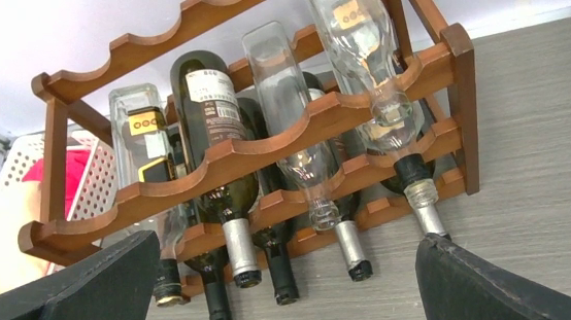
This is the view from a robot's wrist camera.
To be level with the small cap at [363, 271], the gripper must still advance 175 millimetres.
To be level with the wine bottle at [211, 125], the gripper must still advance 286 millimetres.
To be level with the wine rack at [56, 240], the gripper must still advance 149 millimetres.
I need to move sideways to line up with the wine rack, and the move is 220 millimetres left.
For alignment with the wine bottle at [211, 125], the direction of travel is left.
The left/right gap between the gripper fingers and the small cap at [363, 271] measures 86 millimetres right.
